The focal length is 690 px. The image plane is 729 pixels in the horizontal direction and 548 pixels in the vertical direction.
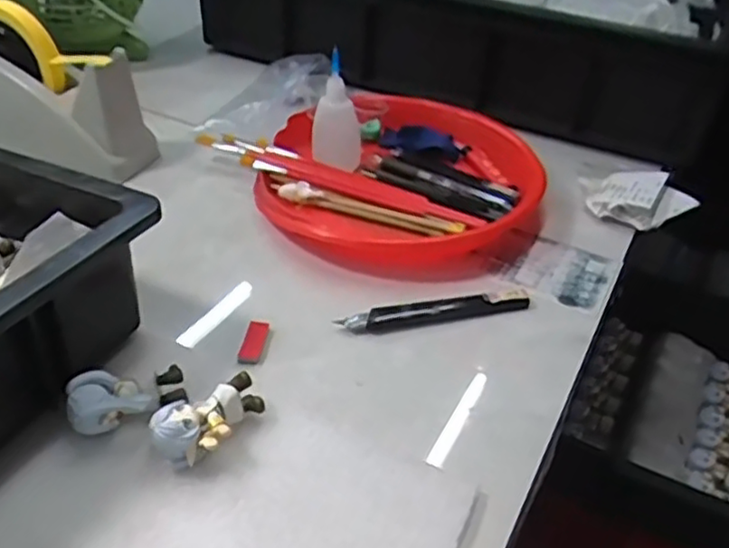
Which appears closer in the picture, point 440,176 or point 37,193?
point 37,193

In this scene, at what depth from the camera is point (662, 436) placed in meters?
0.72

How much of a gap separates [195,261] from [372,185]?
6.53 inches

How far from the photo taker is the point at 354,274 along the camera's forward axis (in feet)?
1.70

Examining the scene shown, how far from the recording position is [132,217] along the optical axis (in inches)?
15.69

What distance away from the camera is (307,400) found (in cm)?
41.6

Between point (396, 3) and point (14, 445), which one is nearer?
point (14, 445)

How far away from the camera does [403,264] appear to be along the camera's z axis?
51.0 centimetres

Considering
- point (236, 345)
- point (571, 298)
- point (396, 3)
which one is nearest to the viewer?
point (236, 345)

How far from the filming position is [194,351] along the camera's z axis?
1.456 ft

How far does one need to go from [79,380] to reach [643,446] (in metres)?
0.57

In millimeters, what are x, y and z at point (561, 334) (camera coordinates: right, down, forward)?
(136, 42, 478)

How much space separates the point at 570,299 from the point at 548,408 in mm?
111

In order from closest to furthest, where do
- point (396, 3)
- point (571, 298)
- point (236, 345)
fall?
point (236, 345) < point (571, 298) < point (396, 3)

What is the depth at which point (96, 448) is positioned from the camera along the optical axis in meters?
0.37

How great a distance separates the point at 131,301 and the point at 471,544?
0.830ft

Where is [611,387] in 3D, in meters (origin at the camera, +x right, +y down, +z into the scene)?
(0.278, 0.127, 0.776)

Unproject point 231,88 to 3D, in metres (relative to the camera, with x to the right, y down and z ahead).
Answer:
(-0.149, -0.207, 0.774)

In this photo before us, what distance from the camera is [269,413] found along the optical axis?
0.40 metres

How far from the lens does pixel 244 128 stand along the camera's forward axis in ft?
2.24

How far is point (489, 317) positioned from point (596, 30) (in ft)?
0.96

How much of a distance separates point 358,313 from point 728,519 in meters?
0.38

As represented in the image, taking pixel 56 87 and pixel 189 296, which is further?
pixel 56 87
